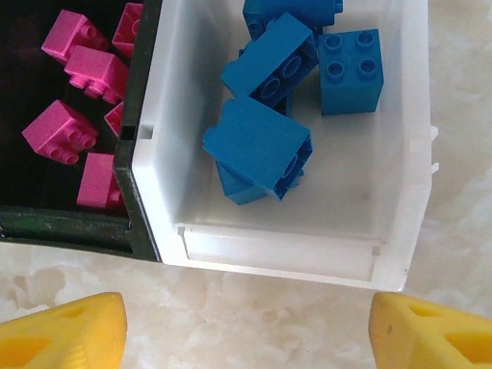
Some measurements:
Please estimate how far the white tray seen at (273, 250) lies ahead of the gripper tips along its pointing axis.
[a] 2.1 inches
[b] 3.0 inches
[b] 3.0 inches
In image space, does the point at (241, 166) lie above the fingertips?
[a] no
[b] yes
[b] yes
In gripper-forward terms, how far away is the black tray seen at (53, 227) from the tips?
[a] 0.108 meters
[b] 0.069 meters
[a] 0.108 meters
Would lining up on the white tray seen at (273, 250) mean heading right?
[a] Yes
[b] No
[a] Yes
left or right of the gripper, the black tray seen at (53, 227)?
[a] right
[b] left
[b] left
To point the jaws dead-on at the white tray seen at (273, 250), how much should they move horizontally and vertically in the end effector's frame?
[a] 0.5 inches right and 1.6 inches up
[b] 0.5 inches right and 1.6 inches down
[b] 0.5 inches right and 1.6 inches down
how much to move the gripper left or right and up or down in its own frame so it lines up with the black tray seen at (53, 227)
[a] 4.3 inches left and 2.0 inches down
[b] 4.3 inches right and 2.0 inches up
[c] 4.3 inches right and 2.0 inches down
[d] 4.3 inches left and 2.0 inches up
[a] 4.3 inches left and 2.0 inches down
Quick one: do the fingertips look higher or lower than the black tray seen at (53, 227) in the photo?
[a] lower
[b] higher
[a] lower
